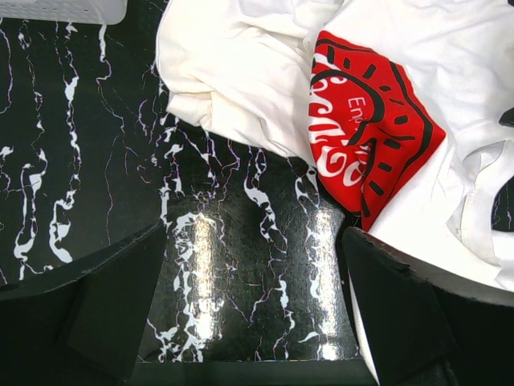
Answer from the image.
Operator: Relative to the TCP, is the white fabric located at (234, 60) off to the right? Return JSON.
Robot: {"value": false}
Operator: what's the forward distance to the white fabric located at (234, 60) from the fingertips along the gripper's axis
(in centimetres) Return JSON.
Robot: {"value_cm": 24.1}
